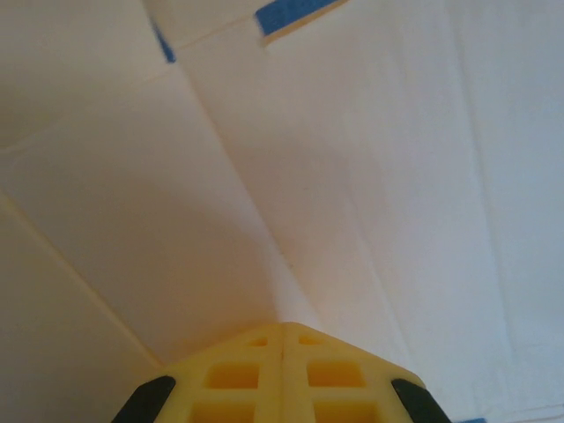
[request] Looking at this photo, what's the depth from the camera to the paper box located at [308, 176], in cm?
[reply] ~8.5 cm
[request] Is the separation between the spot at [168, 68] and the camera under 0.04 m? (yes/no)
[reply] no
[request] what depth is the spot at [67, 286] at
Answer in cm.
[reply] ~8.8 cm
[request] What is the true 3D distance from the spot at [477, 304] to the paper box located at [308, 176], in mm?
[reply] ~64 mm
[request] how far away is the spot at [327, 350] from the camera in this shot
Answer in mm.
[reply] ~74 mm
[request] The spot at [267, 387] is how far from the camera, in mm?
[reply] ~61 mm
